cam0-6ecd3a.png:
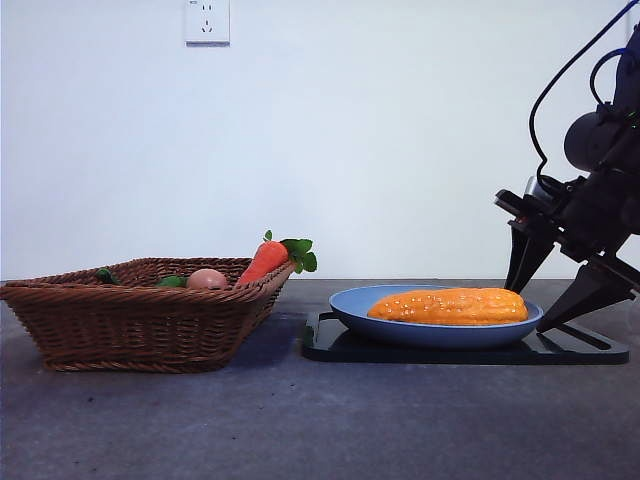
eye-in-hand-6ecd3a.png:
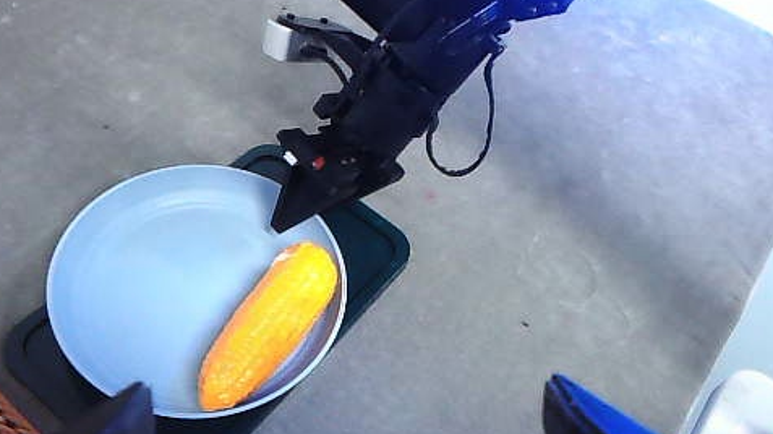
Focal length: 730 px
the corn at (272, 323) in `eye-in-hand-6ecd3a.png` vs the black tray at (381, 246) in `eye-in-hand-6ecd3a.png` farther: the black tray
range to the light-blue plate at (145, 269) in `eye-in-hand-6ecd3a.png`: 539 mm
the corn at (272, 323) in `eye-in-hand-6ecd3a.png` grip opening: 47 mm
